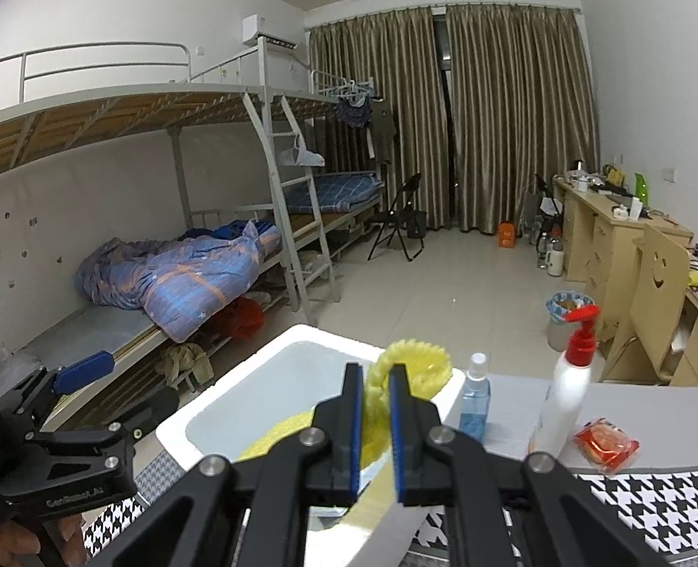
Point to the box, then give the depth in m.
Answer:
(204, 416), 0.220 m

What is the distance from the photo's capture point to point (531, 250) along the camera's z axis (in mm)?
2863

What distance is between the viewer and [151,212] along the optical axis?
206.5 centimetres

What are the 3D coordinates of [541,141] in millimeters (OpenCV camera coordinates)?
(2031, -1553, 2819)

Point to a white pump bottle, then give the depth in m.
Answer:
(568, 389), 0.223 m

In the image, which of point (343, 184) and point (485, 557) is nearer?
point (485, 557)

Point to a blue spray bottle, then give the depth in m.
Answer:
[475,400], 0.302 m

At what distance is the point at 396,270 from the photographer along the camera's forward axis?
2735mm

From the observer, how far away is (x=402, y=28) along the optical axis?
2849mm

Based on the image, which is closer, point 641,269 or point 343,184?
point 641,269

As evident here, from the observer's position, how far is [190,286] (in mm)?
1261

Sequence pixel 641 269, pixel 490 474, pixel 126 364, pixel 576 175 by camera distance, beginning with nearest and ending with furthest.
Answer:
1. pixel 490 474
2. pixel 641 269
3. pixel 126 364
4. pixel 576 175

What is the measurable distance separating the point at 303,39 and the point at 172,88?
314.4 centimetres

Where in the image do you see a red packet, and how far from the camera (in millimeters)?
(605, 443), 252 millimeters

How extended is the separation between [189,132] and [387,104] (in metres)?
2.183

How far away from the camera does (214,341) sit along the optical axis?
173.9cm

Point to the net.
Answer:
[416,363]

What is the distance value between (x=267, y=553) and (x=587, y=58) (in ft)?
13.592

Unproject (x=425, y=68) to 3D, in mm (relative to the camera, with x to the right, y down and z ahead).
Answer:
(800, -2415, 2990)

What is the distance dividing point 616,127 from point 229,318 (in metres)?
3.483

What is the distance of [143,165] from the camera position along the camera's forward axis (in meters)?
1.933

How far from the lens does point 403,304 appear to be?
218.3cm
